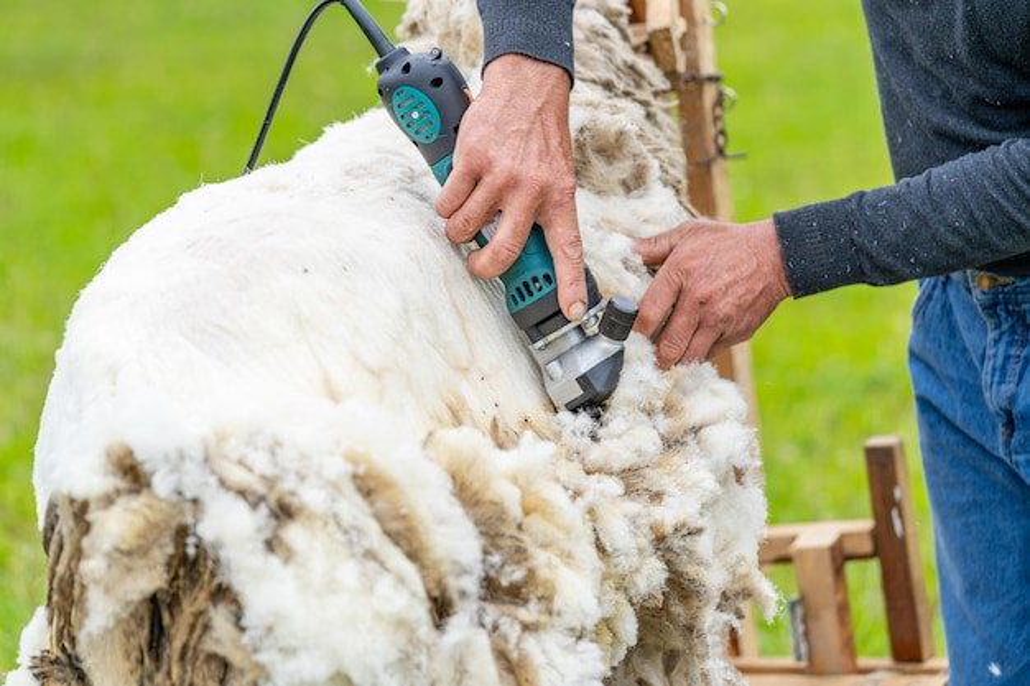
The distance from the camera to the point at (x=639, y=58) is 172 centimetres.
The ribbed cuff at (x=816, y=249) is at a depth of 146 centimetres.
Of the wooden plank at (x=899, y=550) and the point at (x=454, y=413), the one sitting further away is the wooden plank at (x=899, y=550).
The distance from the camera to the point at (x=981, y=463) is 166 centimetres.
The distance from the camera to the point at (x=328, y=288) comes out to 125 centimetres.
